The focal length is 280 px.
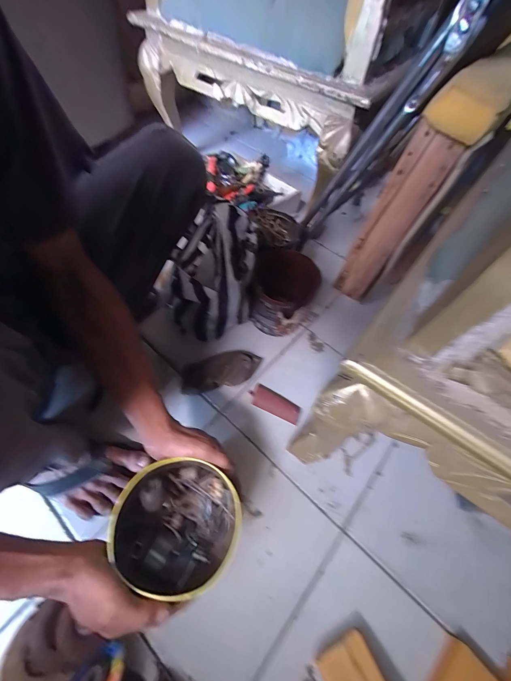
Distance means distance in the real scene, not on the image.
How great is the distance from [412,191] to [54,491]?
31.22 inches

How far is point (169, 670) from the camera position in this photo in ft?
1.24

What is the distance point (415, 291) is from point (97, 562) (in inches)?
17.58

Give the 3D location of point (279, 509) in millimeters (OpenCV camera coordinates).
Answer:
(43, 299, 492)

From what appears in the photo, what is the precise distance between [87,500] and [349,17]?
949mm

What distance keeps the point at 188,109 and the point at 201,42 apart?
2.623 ft

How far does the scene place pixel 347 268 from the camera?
71.0 centimetres

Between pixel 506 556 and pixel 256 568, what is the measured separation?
44.3 centimetres

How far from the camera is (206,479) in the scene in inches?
17.47

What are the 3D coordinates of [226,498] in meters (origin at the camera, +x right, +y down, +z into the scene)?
(-0.046, 0.249, 0.439)

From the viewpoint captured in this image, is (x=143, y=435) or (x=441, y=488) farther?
(x=441, y=488)

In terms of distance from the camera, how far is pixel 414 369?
221 millimetres

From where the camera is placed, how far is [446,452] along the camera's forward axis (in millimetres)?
260

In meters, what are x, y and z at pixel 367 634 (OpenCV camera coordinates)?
(0.160, 0.422, 0.401)

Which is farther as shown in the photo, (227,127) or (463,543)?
(227,127)

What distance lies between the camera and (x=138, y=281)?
53.7 centimetres

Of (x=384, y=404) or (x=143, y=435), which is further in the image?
(x=143, y=435)

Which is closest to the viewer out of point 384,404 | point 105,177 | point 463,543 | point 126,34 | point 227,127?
point 384,404

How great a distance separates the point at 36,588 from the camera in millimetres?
284

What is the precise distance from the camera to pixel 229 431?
0.56m

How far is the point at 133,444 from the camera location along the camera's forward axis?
51.3 centimetres

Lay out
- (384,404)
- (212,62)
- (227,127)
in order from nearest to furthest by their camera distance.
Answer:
(384,404) < (212,62) < (227,127)

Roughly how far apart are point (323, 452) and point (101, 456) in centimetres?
37.2
